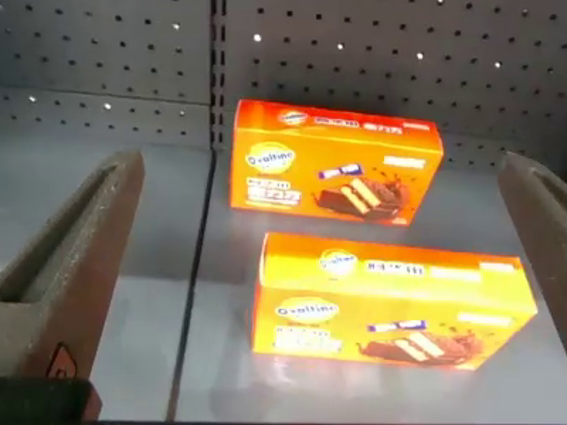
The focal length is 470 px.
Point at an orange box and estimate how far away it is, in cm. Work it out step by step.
Location: (360, 301)
Edges: (257, 291), (532, 316)
Span in the image = √((532 - 257)² + (316 - 291)²) = 276 px
True span ≈ 17.6 cm
Depth = focal length · true span / span in the image = 470 · 17.6 / 276 = 30.0 cm
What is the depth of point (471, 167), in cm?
52.0
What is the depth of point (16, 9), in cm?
39.5
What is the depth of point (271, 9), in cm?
39.5
